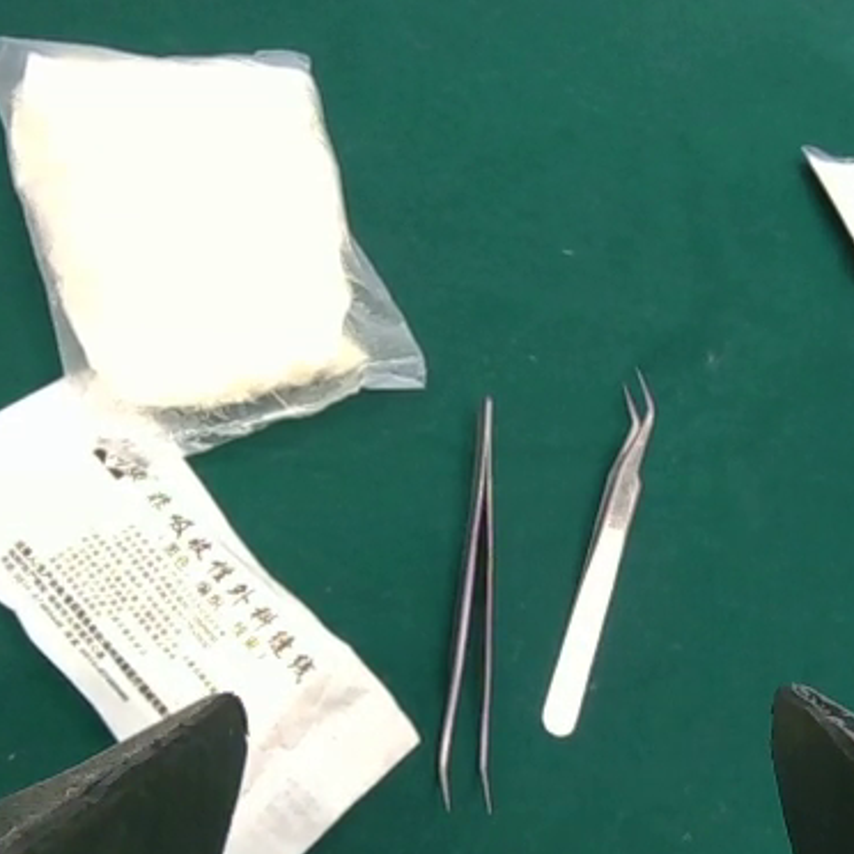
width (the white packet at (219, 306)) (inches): 3.4
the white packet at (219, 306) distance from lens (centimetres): 23.1
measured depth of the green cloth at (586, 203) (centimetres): 32.3
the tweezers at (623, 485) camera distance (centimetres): 28.3
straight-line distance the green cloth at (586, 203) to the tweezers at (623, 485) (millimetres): 113
